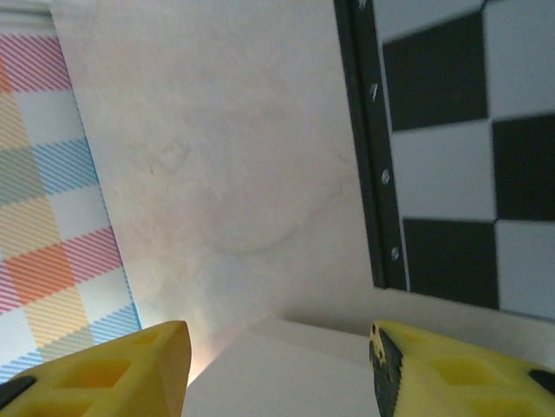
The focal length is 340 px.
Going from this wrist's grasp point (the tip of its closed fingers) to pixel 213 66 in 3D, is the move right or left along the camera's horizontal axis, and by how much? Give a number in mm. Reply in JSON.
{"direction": "left", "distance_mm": 53}

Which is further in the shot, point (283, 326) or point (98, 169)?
point (98, 169)

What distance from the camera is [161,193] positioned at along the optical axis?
435mm

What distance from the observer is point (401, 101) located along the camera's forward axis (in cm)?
14.8

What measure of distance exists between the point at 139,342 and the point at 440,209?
131 millimetres

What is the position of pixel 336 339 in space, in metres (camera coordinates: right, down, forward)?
(0.048, 0.099, 0.261)

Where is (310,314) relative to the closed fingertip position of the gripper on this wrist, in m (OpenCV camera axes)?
(0.031, 0.057, 0.204)

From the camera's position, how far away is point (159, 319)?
58.1cm

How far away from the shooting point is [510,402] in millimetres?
57

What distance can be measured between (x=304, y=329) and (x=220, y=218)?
0.459 ft

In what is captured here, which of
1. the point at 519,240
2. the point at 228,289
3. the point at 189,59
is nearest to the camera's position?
the point at 519,240

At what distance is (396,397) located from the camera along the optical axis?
2.90 inches

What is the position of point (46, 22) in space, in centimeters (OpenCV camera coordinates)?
(-37.3, -30.8, 55.5)

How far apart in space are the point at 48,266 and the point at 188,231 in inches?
14.45

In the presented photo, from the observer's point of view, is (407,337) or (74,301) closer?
(407,337)

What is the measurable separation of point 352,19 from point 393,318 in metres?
0.19

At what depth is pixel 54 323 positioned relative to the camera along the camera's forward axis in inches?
24.48

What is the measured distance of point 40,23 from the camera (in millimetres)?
554

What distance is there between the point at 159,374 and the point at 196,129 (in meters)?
0.30

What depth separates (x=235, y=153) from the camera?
0.31 meters

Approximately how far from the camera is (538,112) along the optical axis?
0.382ft

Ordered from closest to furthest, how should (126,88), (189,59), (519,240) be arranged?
1. (519,240)
2. (189,59)
3. (126,88)

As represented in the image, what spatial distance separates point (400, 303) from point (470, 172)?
0.12 meters

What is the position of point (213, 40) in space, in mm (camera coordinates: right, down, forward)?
(-50, -141, 283)

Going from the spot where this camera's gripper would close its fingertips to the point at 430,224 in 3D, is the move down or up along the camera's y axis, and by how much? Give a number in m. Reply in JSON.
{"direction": "up", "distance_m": 0.028}

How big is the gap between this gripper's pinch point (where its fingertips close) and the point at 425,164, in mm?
102

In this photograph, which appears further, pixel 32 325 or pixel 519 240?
pixel 32 325
